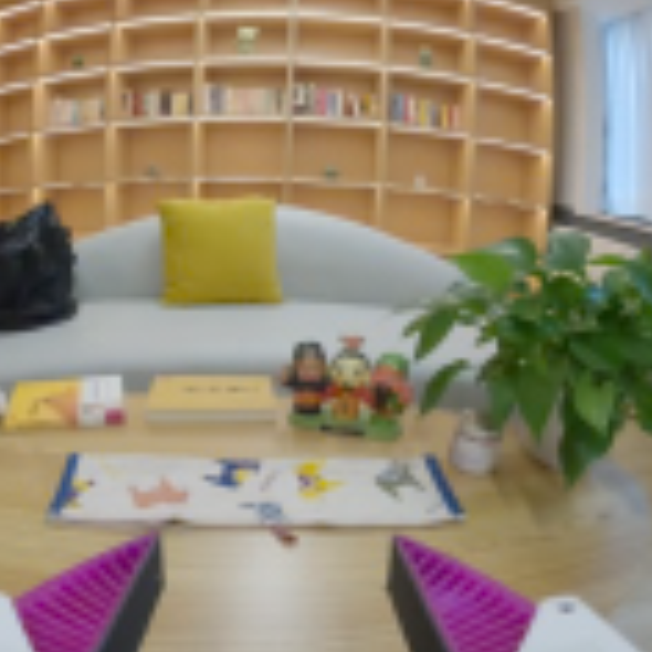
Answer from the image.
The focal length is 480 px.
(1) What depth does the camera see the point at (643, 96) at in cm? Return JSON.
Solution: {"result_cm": 223}
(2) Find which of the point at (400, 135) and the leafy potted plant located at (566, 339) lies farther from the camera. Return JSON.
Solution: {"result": "point at (400, 135)"}
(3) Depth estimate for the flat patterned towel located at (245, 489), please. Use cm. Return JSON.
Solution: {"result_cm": 56}
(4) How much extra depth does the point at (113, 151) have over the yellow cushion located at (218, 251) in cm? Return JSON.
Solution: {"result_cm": 113}
